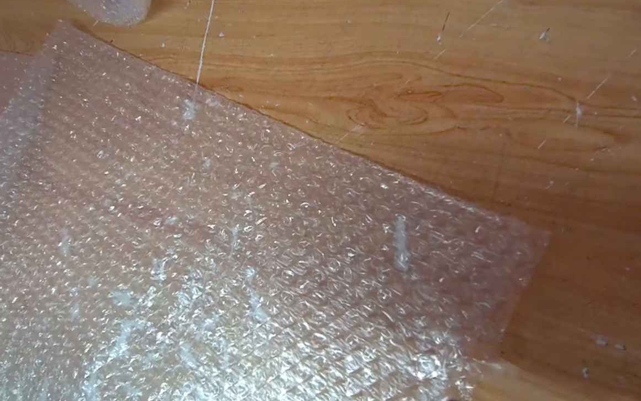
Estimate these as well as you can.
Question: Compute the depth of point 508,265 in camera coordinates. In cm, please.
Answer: 18.9cm.

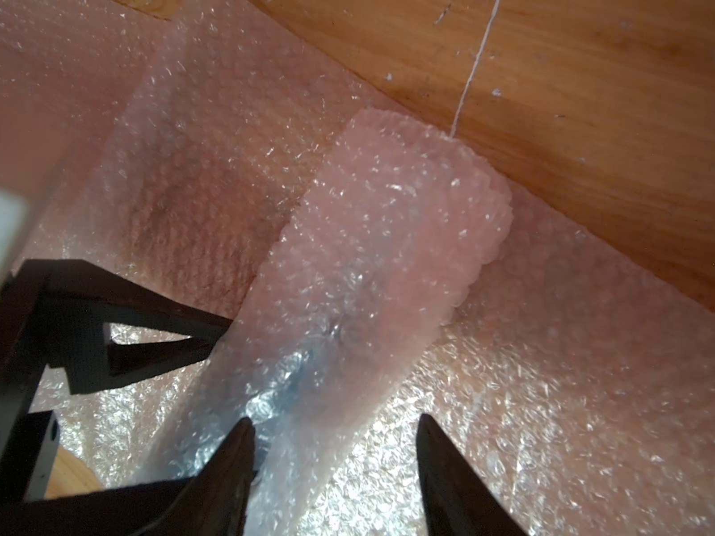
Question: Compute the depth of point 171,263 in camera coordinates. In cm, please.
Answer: 19.4cm.

